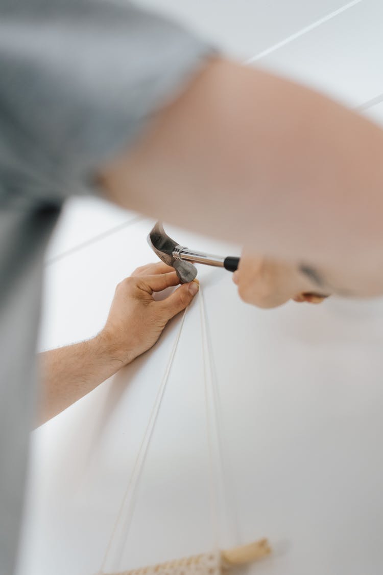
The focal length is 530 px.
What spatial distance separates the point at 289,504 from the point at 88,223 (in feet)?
3.57

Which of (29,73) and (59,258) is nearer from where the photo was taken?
(29,73)

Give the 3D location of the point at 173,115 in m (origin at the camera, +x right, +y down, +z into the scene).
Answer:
(-0.01, -0.11, 0.34)

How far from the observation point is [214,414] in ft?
2.96

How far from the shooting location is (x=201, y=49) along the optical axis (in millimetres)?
345

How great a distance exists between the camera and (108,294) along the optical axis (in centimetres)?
135

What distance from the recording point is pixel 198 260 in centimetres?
103

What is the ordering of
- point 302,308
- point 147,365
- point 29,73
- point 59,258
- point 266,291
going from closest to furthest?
point 29,73 → point 266,291 → point 302,308 → point 147,365 → point 59,258

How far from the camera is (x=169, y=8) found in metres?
1.51

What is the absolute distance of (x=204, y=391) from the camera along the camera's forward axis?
0.95 m

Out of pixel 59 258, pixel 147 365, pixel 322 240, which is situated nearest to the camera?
pixel 322 240

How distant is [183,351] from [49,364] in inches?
12.3

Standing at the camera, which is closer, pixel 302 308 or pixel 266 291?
pixel 266 291

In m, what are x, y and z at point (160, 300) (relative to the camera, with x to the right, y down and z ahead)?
(-0.07, 0.03, 1.16)

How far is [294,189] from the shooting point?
37cm

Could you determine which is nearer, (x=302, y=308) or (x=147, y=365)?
(x=302, y=308)

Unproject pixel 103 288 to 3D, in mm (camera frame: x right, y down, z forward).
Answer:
(-227, 3, 1375)

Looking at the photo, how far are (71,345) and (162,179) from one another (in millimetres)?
866

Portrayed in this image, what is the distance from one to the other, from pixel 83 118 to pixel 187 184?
0.26 ft

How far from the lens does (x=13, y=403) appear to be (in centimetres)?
45

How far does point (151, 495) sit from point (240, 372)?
253 millimetres

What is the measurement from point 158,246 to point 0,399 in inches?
24.2

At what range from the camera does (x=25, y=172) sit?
1.25ft
